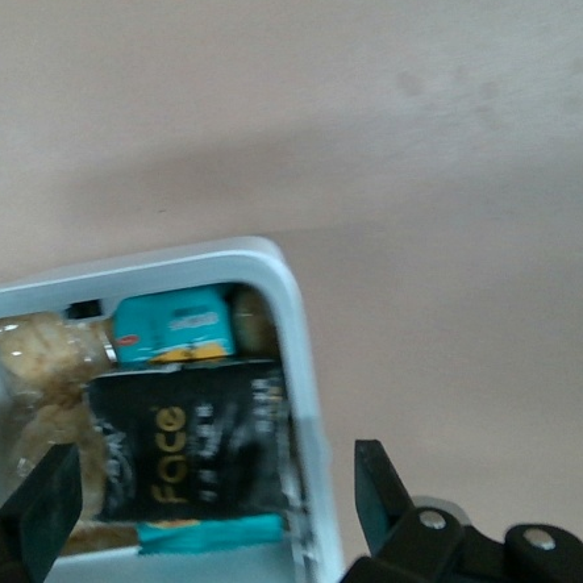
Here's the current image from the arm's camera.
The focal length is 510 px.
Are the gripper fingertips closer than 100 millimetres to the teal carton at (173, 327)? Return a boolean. true
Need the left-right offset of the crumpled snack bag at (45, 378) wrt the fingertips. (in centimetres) left 8 centimetres
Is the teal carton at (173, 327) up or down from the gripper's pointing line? up
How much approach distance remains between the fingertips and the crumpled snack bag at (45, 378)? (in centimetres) 6 centimetres
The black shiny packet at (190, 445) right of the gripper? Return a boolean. false
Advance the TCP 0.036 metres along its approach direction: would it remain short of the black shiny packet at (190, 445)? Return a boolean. false
